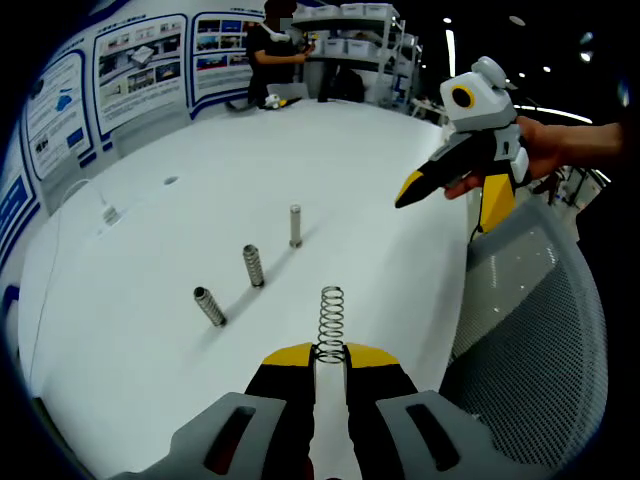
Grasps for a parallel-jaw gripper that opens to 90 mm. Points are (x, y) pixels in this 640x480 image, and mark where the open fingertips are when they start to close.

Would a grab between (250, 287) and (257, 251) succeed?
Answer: Yes

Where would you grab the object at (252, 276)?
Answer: [[230, 266], [280, 269]]

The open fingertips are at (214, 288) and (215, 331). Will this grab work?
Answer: Yes

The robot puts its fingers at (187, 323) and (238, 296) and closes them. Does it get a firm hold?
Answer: Yes

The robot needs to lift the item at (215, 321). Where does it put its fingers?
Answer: [[197, 320], [227, 297]]

